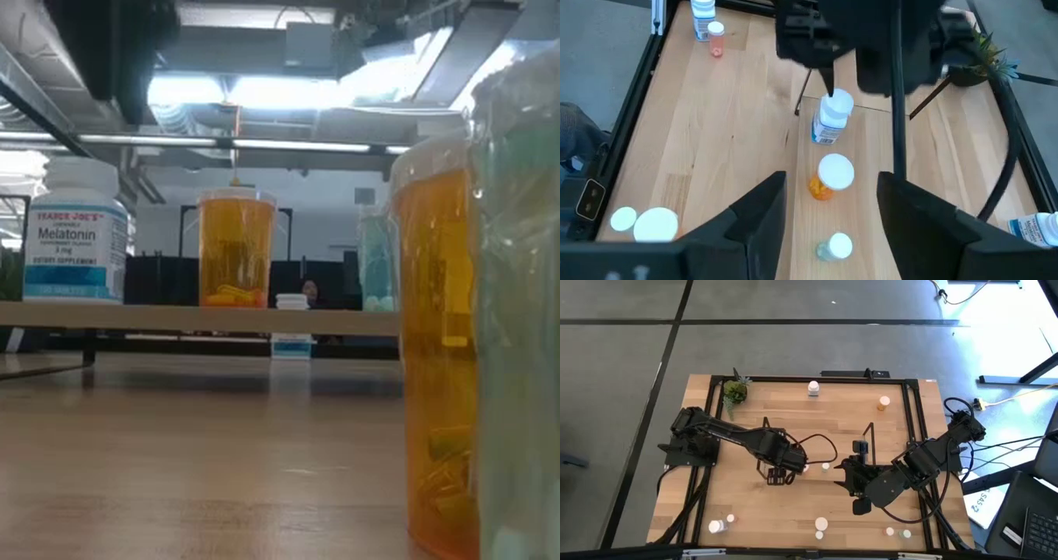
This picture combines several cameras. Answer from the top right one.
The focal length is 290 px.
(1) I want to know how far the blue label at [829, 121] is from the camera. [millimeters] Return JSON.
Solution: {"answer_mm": 384}
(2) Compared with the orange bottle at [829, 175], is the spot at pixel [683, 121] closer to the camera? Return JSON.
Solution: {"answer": false}
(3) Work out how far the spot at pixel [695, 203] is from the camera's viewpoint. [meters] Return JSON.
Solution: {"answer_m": 0.396}
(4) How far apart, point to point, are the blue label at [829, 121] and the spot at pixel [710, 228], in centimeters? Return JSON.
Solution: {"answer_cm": 32.7}
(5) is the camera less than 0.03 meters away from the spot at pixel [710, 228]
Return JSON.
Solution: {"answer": false}
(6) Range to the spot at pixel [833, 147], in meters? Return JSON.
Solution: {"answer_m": 0.439}
